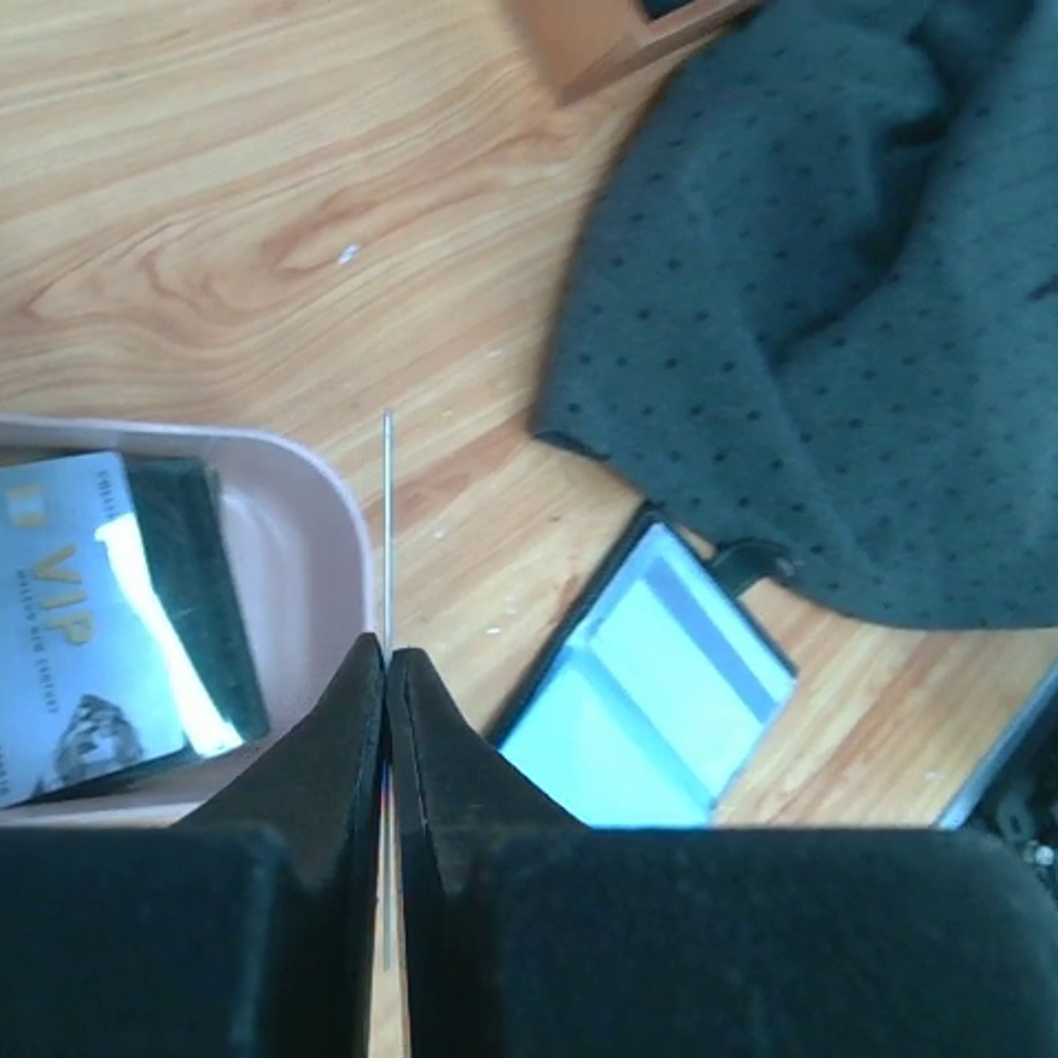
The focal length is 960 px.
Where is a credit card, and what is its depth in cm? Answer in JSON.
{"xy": [87, 699], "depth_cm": 25.4}
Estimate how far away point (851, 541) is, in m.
0.410
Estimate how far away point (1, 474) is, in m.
0.250
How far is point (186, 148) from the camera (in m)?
0.310
